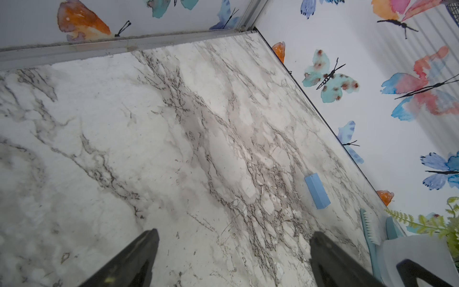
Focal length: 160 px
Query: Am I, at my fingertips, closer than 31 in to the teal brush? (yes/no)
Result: yes
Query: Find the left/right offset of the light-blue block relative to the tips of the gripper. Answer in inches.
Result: 6.5 in right
